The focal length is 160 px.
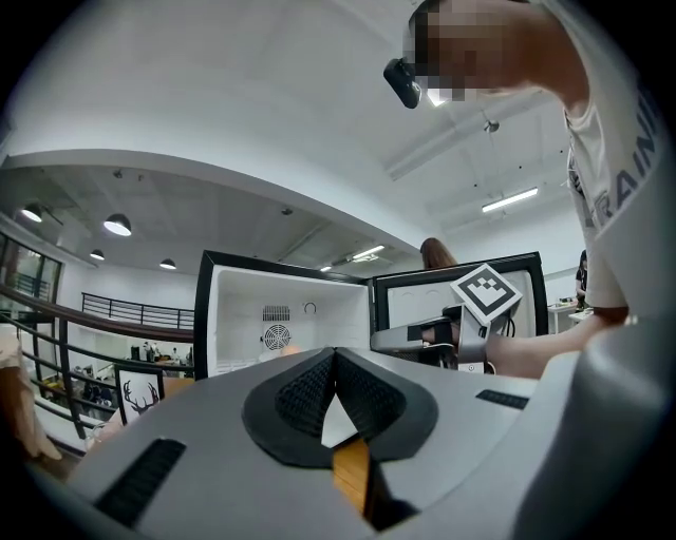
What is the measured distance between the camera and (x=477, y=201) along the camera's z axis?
2872 millimetres

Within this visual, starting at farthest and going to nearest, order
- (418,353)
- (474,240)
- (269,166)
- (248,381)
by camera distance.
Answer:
(474,240), (269,166), (418,353), (248,381)

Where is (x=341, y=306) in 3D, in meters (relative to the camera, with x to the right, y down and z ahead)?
(0.023, 0.115, 0.505)

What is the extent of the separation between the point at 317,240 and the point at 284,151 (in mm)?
2799

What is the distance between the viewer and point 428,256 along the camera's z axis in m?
1.00

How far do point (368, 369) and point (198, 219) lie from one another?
4048mm

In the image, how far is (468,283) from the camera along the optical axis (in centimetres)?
15.8

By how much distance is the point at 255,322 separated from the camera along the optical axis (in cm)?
43.0

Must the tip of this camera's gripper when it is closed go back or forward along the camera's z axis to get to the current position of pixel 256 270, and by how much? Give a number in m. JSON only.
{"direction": "forward", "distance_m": 0.159}

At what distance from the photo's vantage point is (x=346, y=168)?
75.23 inches

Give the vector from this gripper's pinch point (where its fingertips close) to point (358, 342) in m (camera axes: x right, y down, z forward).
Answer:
(0.061, 0.152, 0.323)

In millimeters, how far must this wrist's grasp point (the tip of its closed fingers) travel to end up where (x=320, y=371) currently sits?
29

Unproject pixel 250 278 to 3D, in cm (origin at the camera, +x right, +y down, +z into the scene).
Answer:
(-15.8, 1.5, 28.2)

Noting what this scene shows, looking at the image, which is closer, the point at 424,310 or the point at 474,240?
the point at 424,310

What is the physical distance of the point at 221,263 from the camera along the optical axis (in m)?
0.23

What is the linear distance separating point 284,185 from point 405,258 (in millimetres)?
4322

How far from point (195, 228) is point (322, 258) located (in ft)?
11.93

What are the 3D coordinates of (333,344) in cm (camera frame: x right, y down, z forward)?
(-0.4, 24.7, 50.6)

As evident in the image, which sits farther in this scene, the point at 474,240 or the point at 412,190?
the point at 474,240

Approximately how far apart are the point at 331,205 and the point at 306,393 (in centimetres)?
165.7

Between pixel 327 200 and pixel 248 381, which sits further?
pixel 327 200

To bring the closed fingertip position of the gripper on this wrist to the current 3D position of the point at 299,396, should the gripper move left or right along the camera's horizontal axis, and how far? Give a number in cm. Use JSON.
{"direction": "left", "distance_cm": 2.6}

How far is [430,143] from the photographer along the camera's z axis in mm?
1913

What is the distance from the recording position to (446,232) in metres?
3.96

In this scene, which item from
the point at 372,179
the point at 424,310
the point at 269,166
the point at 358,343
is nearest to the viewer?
the point at 424,310

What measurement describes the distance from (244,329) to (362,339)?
337 millimetres

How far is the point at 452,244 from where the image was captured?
12.424 ft
